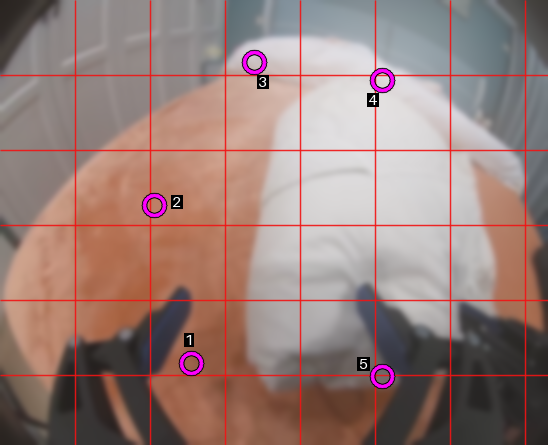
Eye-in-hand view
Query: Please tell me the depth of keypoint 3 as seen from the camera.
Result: Around 0.693 m
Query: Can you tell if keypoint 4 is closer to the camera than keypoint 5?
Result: No
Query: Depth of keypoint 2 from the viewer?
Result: Around 0.241 m
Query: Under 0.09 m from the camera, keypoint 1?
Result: No
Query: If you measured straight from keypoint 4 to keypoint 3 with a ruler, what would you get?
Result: Around 0.538 m
